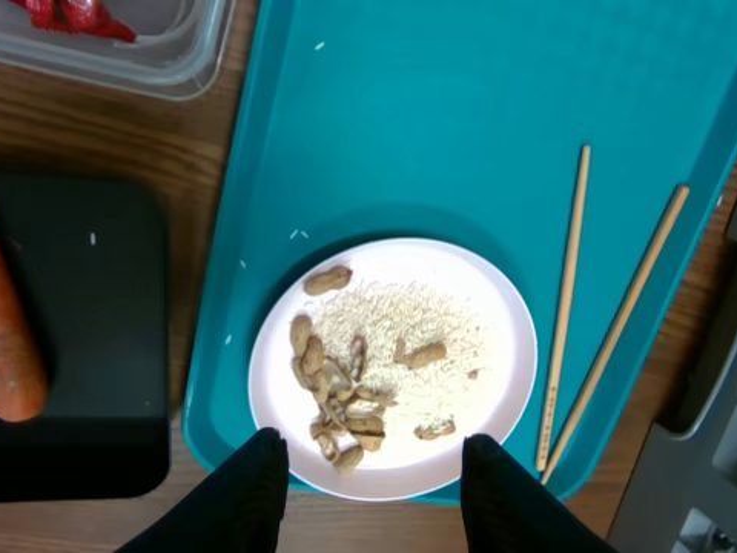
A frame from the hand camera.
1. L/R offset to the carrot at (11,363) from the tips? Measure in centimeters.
19.3 cm left
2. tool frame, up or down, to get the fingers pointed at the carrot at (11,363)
down
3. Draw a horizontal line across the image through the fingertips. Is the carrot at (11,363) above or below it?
above
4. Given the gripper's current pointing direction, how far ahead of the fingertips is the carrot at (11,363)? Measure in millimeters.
144 mm
